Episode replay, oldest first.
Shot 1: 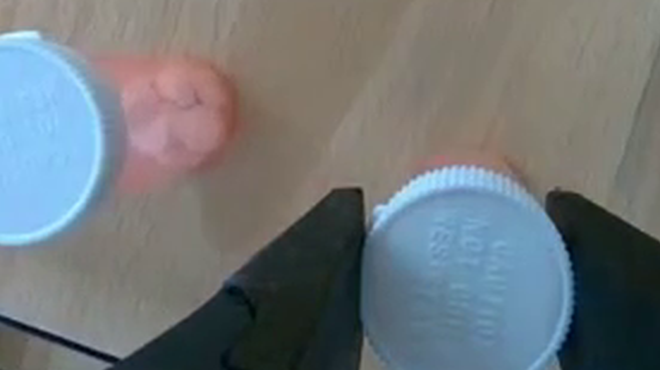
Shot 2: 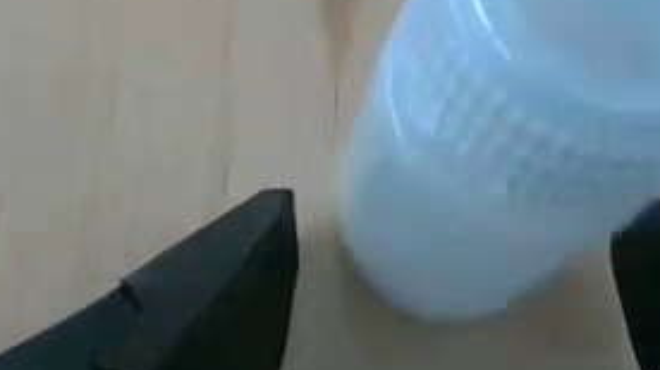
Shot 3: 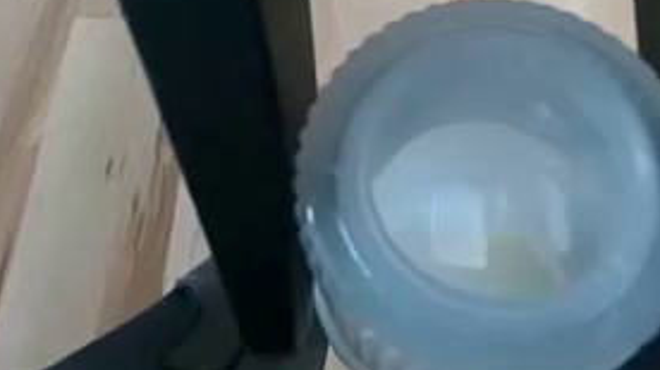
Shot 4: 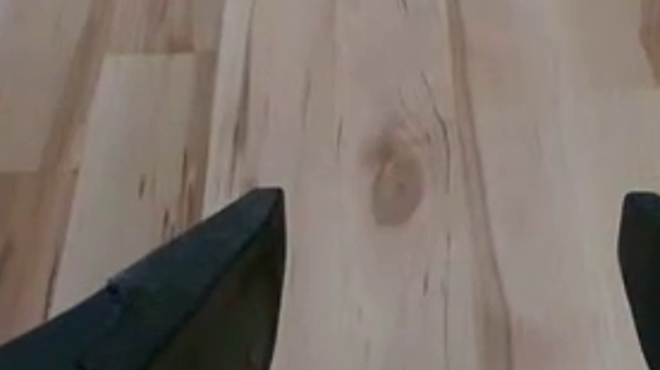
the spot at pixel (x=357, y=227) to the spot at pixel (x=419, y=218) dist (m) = 0.021
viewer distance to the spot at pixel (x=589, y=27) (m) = 0.291
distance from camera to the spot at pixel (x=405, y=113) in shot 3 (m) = 0.073
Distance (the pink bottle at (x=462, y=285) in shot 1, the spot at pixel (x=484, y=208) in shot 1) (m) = 0.009
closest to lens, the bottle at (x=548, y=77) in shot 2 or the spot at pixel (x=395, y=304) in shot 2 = bottle at (x=548, y=77) in shot 2
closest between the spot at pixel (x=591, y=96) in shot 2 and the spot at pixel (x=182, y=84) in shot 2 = spot at pixel (x=591, y=96) in shot 2
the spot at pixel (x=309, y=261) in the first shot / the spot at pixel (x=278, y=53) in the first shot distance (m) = 0.078
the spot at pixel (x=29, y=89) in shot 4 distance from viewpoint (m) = 0.293
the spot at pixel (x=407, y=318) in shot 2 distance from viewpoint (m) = 0.114
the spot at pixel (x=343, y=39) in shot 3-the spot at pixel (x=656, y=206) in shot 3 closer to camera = spot at pixel (x=656, y=206) in shot 3
